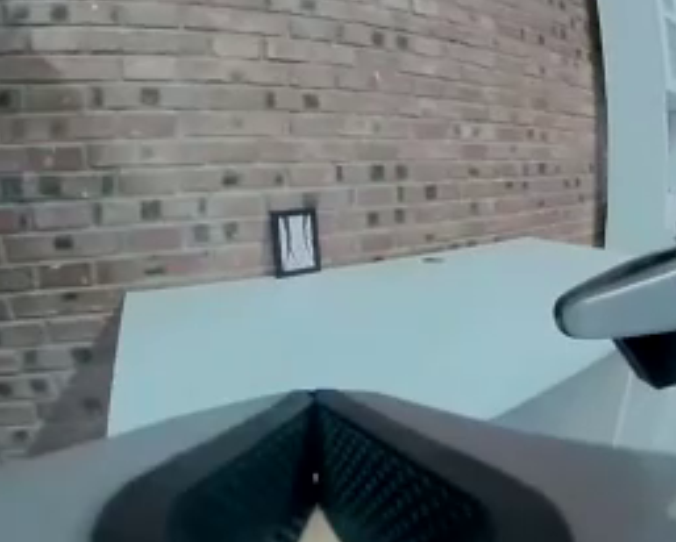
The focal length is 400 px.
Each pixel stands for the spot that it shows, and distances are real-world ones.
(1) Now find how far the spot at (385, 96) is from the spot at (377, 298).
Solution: Roughly 54.8 centimetres
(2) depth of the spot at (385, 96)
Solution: Roughly 96.6 centimetres
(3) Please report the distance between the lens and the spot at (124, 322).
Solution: Roughly 62.2 centimetres
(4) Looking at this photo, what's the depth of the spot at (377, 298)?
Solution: Roughly 76.4 centimetres
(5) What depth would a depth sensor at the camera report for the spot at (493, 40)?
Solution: Roughly 111.0 centimetres
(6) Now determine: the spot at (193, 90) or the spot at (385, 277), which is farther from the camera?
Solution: The spot at (385, 277)
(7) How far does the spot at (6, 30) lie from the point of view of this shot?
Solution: Roughly 52.8 centimetres
